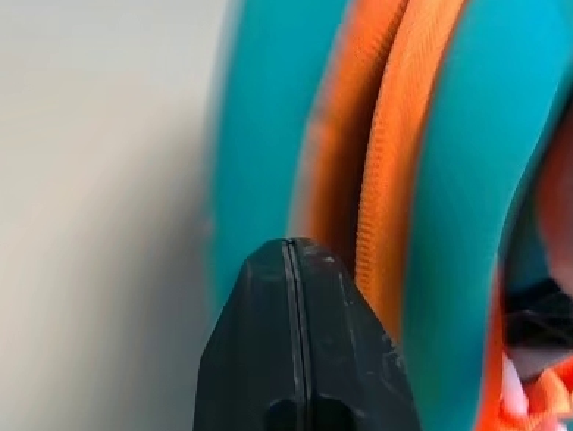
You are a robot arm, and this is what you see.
Question: How far does the camera sit from the spot at pixel (323, 124)? In cm, please.
Answer: Somewhere near 12.7 cm.

Question: What's nearer the camera in this picture, the spot at pixel (406, 193) or the spot at pixel (315, 399)?
Answer: It's the spot at pixel (315, 399).

Question: Compare the depth of the spot at pixel (190, 372) and the spot at pixel (442, 218); which is closer to the camera?
Answer: The spot at pixel (442, 218) is closer.

Question: Estimate the distance from the camera to the spot at pixel (351, 0). In cm, please.
Answer: 12.7 cm.

Question: The spot at pixel (406, 193) and the spot at pixel (387, 392): distance? In cm, please.
Answer: 5.3 cm or so.

Question: How much distance separates the camera from the spot at pixel (387, 392)? In cm, please.
Answer: I'd estimate 8.0 cm.

Question: In three-dimensional space, how far apart are the spot at pixel (315, 399) and the spot at pixel (323, 124)? In cm, please.
Answer: ~6.8 cm

Question: Distance of the spot at pixel (442, 218) relative to the spot at pixel (351, 0)? In cm, please.
Answer: About 5.1 cm apart.

